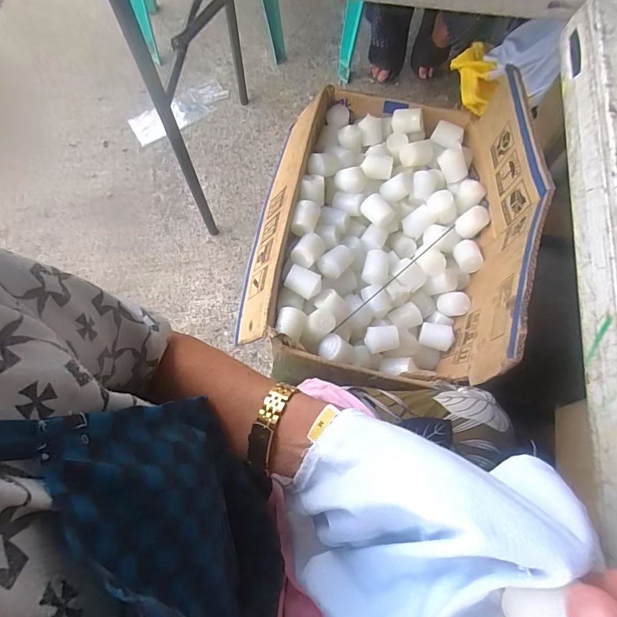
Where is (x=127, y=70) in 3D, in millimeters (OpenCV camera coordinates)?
(-609, -800, 1351)

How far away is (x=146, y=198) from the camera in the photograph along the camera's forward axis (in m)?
1.168

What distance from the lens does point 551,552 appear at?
16.3 centimetres

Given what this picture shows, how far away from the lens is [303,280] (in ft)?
1.811

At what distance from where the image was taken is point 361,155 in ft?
2.169

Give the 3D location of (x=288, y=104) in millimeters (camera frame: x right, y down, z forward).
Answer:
(-63, -639, 1258)

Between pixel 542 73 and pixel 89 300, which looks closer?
pixel 89 300

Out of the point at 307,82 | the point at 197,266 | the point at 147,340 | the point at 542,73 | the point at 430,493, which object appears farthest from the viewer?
the point at 307,82

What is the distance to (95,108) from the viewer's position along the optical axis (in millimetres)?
1329

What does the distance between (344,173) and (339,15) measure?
100.5 cm

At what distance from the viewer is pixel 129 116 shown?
4.102ft

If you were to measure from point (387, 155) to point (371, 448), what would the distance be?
0.555m

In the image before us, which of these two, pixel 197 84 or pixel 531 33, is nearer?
pixel 531 33

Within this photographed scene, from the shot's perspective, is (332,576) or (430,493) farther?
(332,576)

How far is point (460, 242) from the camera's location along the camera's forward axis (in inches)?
24.66

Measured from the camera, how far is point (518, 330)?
1.373 feet

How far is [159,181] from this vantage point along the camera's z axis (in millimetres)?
1185

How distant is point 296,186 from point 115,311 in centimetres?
40.1

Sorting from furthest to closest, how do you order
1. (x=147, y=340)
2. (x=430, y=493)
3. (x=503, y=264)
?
(x=503, y=264), (x=147, y=340), (x=430, y=493)

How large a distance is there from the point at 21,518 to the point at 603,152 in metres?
0.421

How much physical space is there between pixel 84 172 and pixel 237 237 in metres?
0.532

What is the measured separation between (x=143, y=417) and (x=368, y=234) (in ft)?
1.630

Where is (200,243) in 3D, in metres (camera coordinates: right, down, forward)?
(-0.298, -0.178, 1.108)
